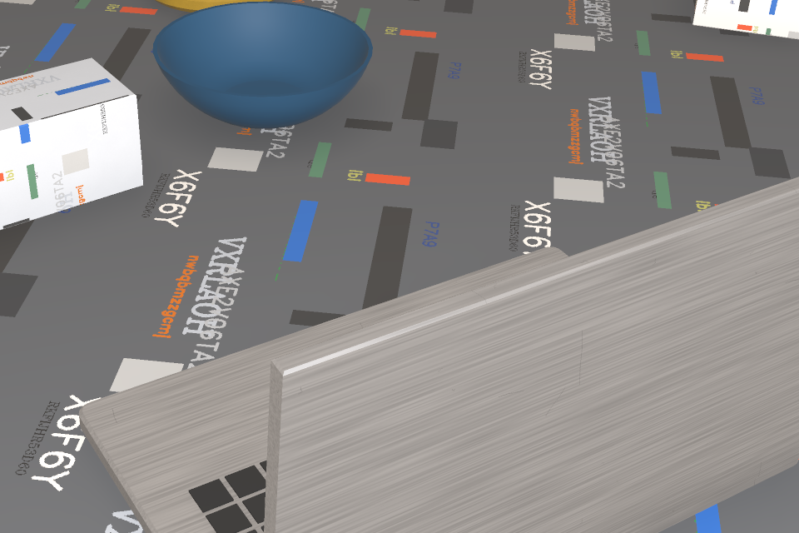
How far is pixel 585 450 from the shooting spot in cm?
53.2

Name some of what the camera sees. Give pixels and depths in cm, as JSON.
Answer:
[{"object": "bowl", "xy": [263, 62], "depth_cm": 99.7}]

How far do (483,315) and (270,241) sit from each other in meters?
0.395

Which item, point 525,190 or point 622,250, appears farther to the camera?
point 525,190

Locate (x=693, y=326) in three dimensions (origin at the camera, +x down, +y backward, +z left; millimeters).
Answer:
(24, -519, -118)

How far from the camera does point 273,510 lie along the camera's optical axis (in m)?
0.441

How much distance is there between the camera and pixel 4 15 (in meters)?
1.071

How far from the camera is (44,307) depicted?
748 millimetres

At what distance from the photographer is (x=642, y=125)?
0.962m

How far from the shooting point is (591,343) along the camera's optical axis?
485mm

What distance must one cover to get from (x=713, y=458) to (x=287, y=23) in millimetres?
536

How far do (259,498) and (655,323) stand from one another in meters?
0.218

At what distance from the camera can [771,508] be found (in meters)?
0.641

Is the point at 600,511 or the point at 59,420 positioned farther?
the point at 59,420

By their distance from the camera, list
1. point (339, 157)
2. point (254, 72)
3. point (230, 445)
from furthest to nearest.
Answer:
point (254, 72)
point (339, 157)
point (230, 445)

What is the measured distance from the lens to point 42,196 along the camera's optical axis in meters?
0.817

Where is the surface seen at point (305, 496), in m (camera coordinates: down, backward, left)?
(0.079, -0.443, 0.032)

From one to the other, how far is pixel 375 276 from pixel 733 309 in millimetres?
300
